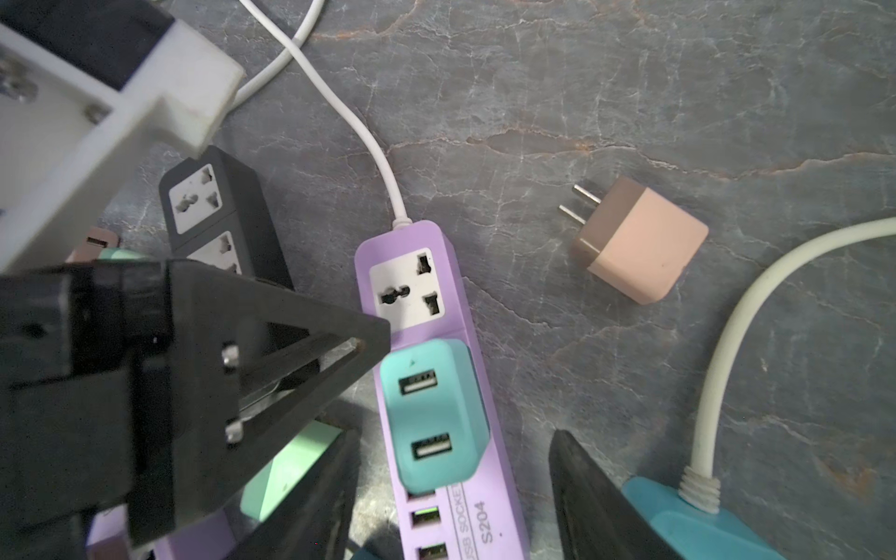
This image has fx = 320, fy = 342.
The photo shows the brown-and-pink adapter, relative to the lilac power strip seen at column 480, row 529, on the right.
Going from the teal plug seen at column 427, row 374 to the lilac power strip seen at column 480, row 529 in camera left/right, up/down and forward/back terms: 20 mm to the right, 66 mm down and 24 mm forward.
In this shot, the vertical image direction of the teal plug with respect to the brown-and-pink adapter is down.
